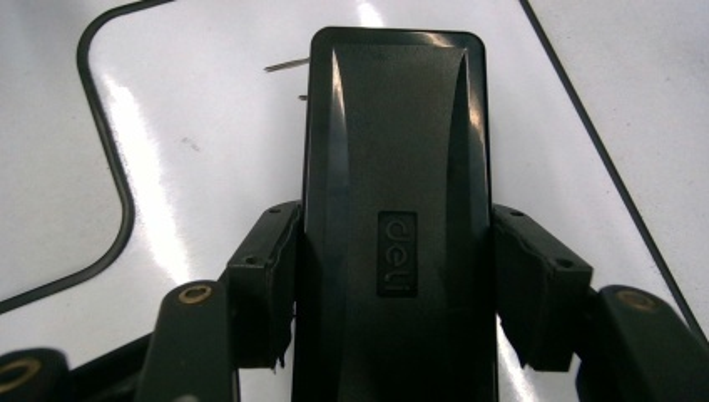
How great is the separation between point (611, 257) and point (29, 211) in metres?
0.195

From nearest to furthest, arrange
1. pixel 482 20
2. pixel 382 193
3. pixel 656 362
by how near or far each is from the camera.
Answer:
pixel 656 362, pixel 382 193, pixel 482 20

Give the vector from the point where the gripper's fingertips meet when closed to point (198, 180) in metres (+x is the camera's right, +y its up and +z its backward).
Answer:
(-0.060, 0.013, -0.006)

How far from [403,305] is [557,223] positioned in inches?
3.16

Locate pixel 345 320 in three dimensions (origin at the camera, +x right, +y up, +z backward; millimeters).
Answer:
(-2, -25, -77)

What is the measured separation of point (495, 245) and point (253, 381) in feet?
0.236

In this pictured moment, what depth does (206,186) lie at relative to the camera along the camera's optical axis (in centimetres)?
11.8

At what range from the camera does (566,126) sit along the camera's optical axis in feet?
0.442

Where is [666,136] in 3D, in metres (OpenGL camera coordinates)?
(0.123, 0.025, -0.142)

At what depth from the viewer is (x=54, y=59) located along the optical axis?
4.90 inches

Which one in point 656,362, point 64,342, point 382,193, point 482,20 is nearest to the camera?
point 656,362

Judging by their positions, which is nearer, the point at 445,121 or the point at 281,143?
the point at 445,121

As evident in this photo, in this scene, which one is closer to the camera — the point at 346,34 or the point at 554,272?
the point at 554,272

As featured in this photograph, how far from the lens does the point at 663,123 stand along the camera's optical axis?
0.143m

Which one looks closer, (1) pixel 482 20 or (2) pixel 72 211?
(2) pixel 72 211

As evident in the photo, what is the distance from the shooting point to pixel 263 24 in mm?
131

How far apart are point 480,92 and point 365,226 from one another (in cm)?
4.2

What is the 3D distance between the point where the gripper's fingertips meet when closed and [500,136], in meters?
0.057

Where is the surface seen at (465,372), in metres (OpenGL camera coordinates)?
(0.023, -0.036, -0.075)

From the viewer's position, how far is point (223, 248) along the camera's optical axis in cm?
11.5

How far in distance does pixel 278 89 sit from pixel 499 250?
9.0cm

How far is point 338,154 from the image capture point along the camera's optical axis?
0.083m

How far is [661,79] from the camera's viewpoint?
0.147 meters

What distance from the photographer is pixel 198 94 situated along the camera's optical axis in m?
0.124

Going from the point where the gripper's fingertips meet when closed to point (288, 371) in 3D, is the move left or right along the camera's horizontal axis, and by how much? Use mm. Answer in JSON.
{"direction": "left", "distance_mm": 27}

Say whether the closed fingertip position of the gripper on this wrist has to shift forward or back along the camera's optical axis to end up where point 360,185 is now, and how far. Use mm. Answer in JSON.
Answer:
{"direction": "back", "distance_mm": 31}

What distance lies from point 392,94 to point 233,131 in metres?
0.062
